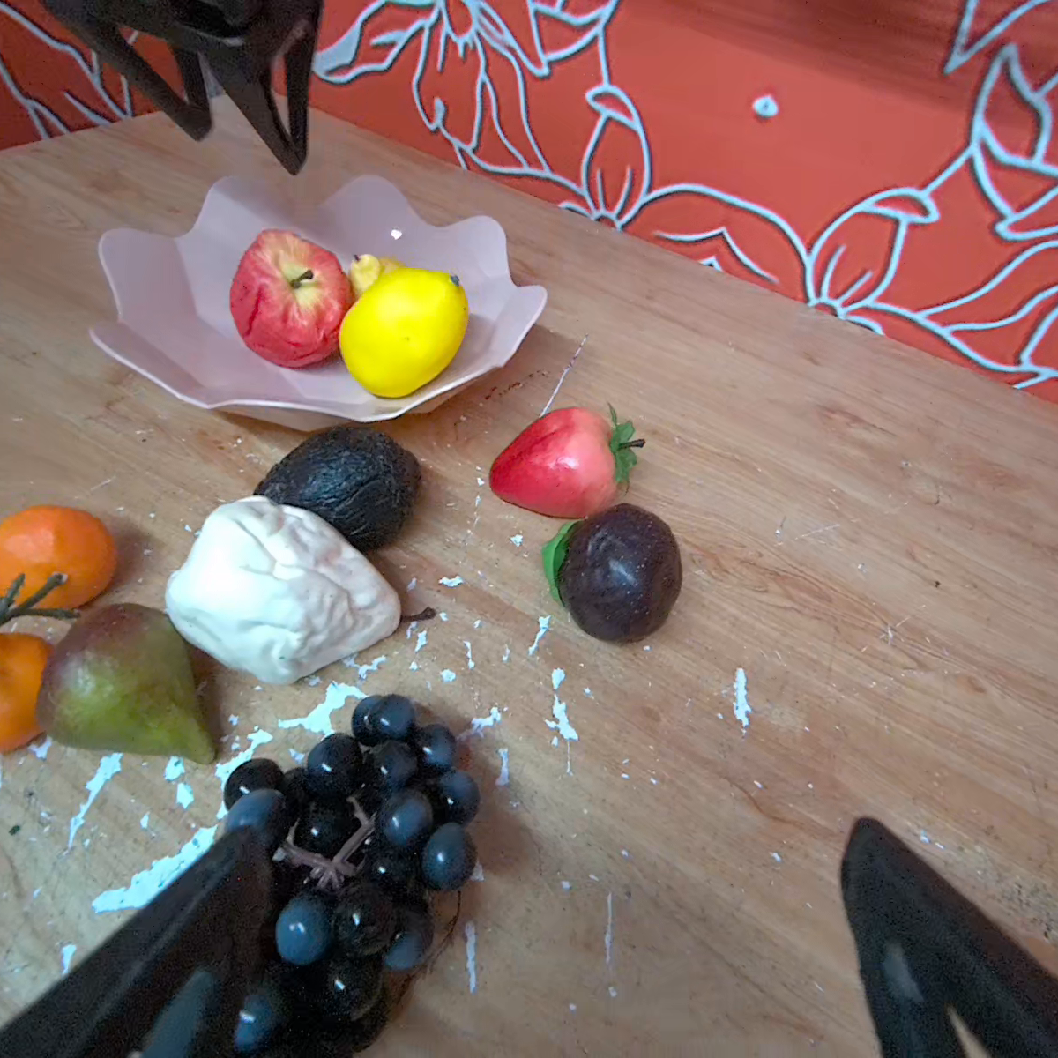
Determine whether the dark round fruit located at 620,573 is narrower than 10 centimeters.
yep
Can you estimate how wide the strawberry located at 557,462 actually is?
7.0 centimeters
What depth does the camera see the avocado located at 343,484 at?
27.7 centimeters
The pear located at 124,681 or the strawberry located at 557,462: which one is farther away from the camera?
the strawberry
What's the camera's distance to the dark round fruit located at 620,573?
26.4 centimeters
